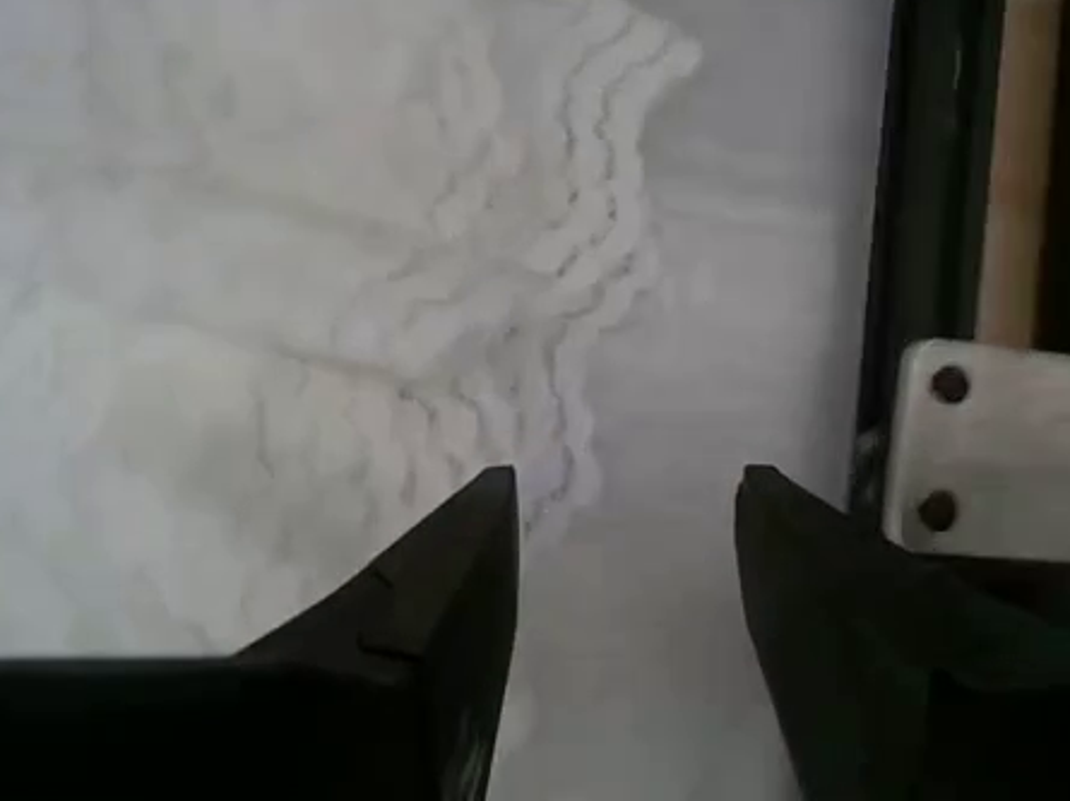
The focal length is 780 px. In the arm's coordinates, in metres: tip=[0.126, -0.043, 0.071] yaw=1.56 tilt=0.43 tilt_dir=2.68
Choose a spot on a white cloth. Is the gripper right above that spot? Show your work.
White cloth: at (220, 251)
Spot straight below the gripper: (534, 459)
Error right in the image ≈ -0.068 m
Error up in the image ≈ 0.044 m
Image right, in the arm's axes = (cos(yaw), sin(yaw)) = (cos(1.56), sin(1.56)) = (0.011, 1.000)
Image up, in the arm's axes = (-sin(yaw), cos(yaw)) = (-1.000, 0.011)
Move = error right × image right + error up × image up = -0.068 × (0.011, 1.000) + 0.044 × (-1.000, 0.011) = (-0.045, -0.068) m
Goal = tip + move = (0.126, -0.043) + (-0.045, -0.068) = (0.081, -0.111) m
Length of the move = √((-0.045)² + (-0.068)²) = 0.082 m
Lined up (within 0.02 m)? 0.082 ≥ 0.02, so no
